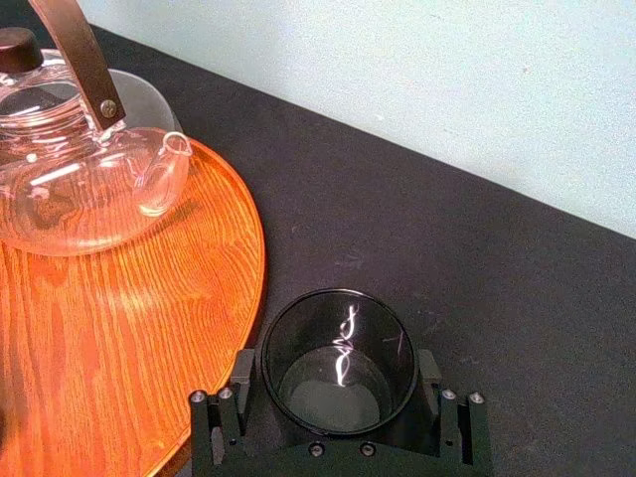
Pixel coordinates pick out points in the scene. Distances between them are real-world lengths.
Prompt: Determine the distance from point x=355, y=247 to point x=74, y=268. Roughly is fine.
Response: 19 cm

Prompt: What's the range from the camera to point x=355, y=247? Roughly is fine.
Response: 28 cm

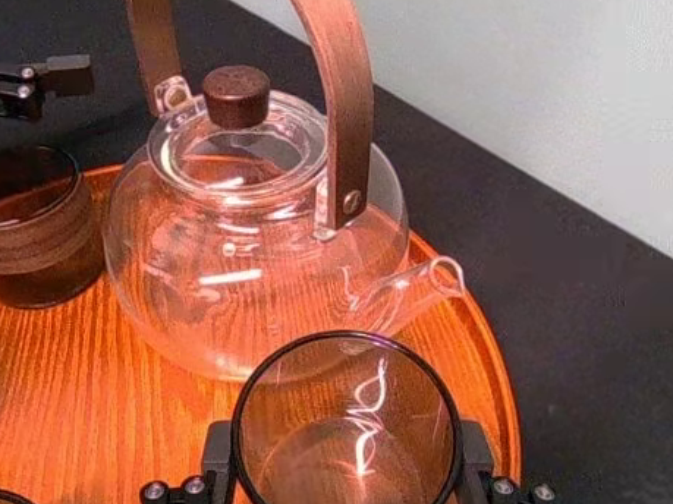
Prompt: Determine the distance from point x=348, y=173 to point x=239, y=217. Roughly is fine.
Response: 5 cm

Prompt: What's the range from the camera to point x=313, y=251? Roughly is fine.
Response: 23 cm

